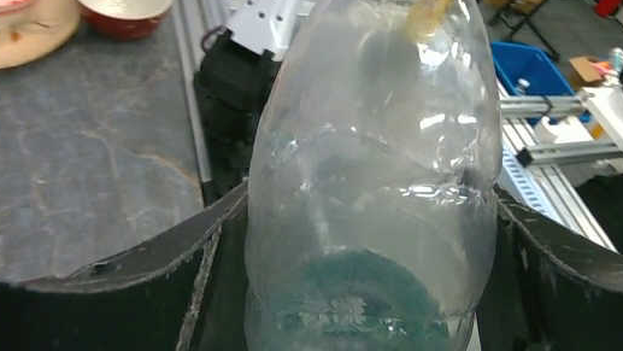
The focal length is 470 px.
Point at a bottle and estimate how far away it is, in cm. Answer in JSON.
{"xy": [376, 154], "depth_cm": 8.8}
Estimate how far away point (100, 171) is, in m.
0.50
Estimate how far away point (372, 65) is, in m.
0.09
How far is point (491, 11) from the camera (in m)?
3.04
